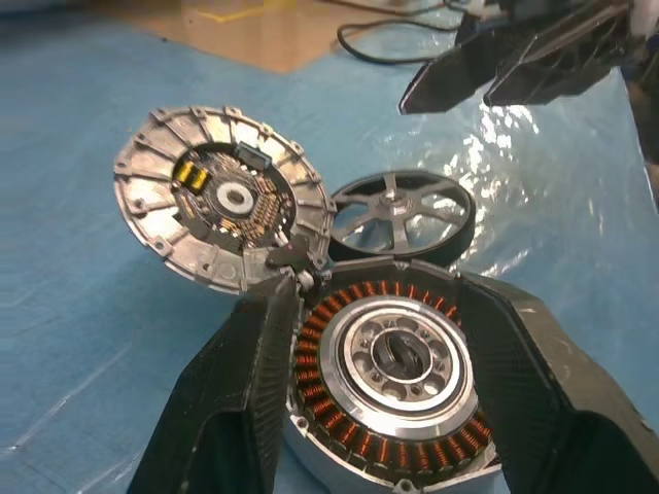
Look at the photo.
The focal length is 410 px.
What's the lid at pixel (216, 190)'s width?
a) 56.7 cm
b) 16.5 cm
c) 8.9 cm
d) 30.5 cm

c

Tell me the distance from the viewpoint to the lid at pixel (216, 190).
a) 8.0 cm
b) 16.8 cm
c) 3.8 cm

b

